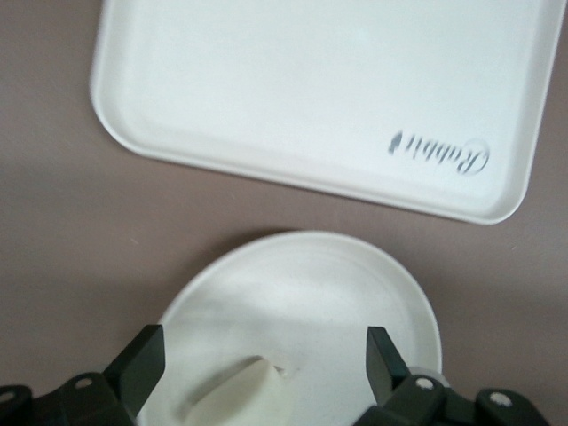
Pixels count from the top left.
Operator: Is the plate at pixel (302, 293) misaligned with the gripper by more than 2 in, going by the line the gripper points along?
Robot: No
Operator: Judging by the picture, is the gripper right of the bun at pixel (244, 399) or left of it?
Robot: right
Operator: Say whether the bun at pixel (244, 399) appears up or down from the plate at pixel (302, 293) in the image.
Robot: down
